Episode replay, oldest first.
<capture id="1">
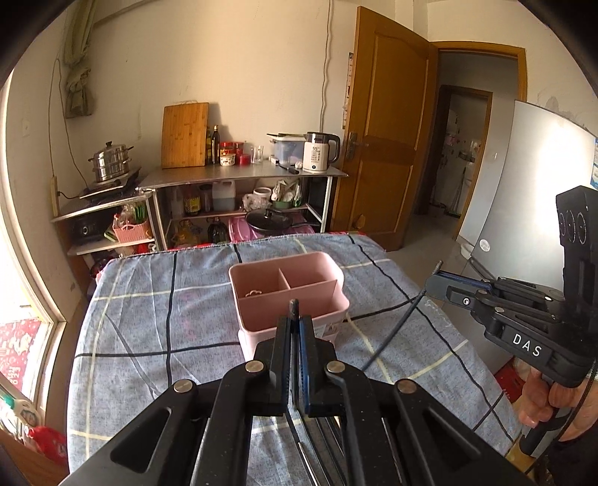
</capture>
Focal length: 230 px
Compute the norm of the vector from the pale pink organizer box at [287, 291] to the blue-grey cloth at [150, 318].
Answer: 28.5 cm
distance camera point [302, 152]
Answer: 134.2 cm
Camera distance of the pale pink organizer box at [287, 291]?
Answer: 30.3 cm
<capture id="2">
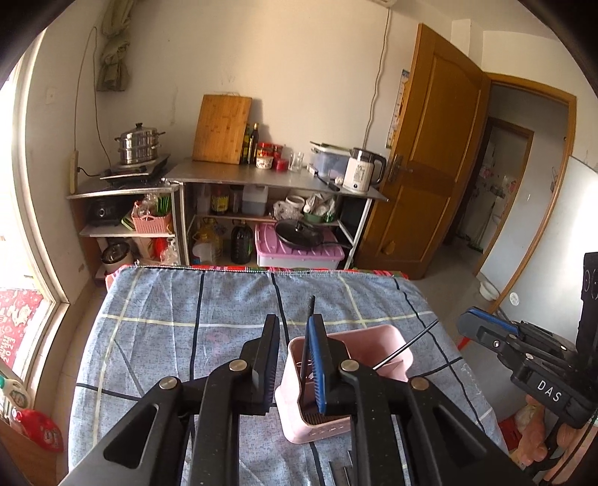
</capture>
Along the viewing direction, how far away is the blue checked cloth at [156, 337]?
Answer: 33.6 cm
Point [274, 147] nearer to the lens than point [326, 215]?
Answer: yes
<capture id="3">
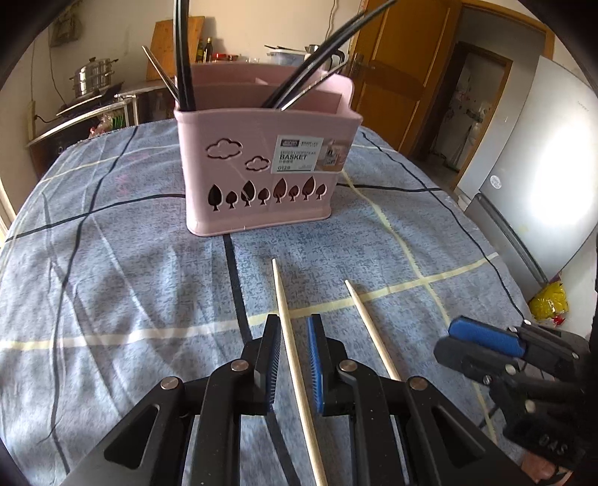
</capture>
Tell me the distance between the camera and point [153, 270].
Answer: 15.6 cm
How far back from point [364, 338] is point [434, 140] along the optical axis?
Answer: 236.3 cm
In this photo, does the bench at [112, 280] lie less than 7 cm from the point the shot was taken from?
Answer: no
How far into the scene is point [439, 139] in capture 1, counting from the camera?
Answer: 239.3 cm
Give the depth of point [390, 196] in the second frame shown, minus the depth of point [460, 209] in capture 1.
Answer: -185.2 cm
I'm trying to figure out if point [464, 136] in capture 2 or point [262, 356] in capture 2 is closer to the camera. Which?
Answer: point [262, 356] in capture 2
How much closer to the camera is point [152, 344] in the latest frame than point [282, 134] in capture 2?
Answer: 120.0 cm
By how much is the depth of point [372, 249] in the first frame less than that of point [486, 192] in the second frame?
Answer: 189.3 cm
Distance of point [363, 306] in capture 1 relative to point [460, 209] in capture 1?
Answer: 398.8 cm
